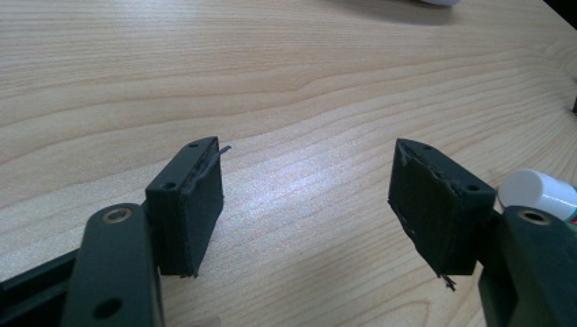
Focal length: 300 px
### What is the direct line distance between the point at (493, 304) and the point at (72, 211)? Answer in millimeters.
Close to 122 mm.

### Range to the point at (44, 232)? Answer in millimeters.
It's about 92 mm away.

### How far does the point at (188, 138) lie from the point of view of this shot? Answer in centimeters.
The point at (188, 138) sits about 12.6 cm away.

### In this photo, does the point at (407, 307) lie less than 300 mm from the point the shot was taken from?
yes

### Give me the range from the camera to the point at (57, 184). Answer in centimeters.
Close to 10.0 cm.

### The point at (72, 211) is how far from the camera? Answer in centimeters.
Maybe 9.7 cm.

